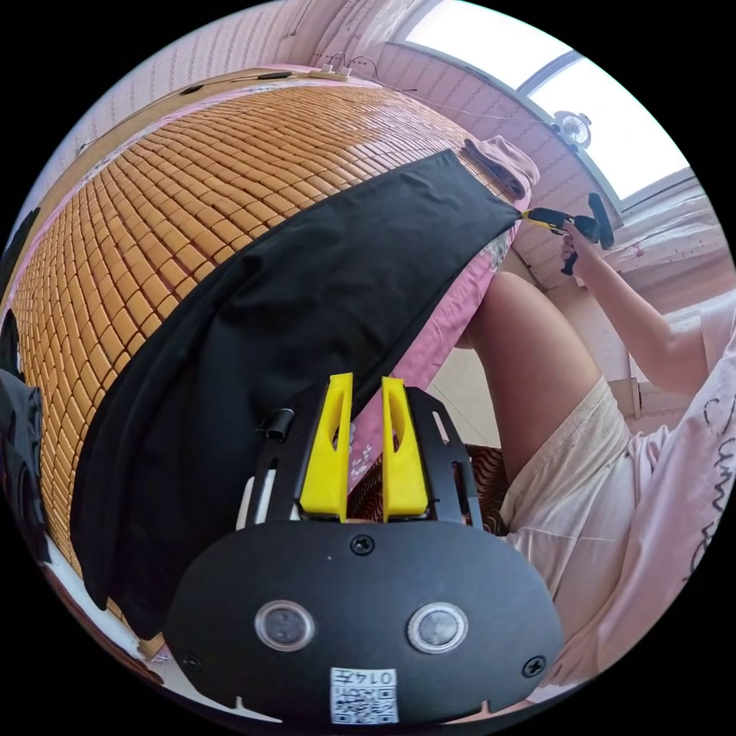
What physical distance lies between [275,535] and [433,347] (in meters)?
0.25

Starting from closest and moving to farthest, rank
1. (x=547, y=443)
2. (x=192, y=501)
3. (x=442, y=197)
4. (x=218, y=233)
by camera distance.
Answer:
1. (x=192, y=501)
2. (x=218, y=233)
3. (x=547, y=443)
4. (x=442, y=197)

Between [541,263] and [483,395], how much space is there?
52.67 inches

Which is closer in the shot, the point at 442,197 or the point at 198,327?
the point at 198,327

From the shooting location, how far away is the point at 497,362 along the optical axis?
312 millimetres

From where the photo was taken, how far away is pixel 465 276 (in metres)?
0.28

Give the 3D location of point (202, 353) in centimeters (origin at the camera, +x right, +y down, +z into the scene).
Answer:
(-14.0, -1.9, 14.8)

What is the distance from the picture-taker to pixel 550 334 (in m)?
0.25

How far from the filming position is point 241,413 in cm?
15.3

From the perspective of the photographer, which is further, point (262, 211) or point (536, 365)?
point (536, 365)

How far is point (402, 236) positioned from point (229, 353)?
24.1 cm

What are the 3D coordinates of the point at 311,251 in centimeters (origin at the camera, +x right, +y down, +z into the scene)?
(-6.0, -12.8, 19.6)

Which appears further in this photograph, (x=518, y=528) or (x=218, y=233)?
(x=518, y=528)

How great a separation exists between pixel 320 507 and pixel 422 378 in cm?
21.6

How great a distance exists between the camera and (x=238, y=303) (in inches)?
6.44

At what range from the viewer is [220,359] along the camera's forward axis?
0.15 metres

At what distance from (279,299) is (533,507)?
393mm

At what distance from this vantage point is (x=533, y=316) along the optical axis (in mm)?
271

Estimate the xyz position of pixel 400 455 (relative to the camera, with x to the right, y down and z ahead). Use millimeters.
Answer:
(11, 30, 77)

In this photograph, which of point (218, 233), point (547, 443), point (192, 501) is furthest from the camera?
point (547, 443)

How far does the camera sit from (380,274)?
8.61 inches

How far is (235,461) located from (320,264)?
0.645 feet

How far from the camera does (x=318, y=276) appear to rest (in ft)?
0.63
